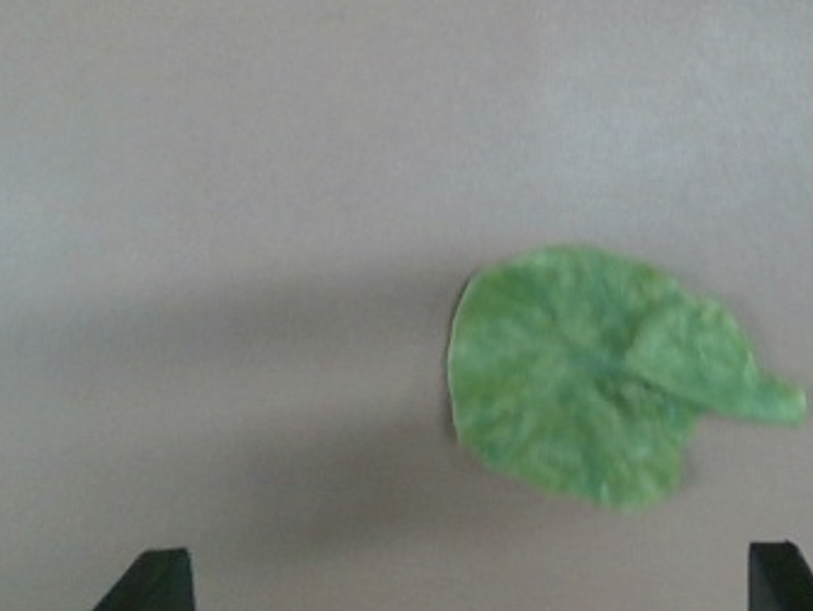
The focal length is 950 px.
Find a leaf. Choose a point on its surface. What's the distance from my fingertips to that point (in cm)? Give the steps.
Where the fingertips would meet: at (474, 558), depth ≈ 16.4 cm
Leaf: at (587, 363), depth ≈ 38.6 cm
Ahead = object depth − fingertip depth = 38.6 − 16.4 = 22.2 cm
Right of the fingertips ≈ 3.2 cm
Down from the fingertips ≈ 0.1 cm
Distance = √(ahead² + right² + down²) = √(22.2² + 3.2² + 0.1²) = 22.4 cm
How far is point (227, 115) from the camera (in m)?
0.388
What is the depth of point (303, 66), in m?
0.387
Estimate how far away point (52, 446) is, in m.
0.393
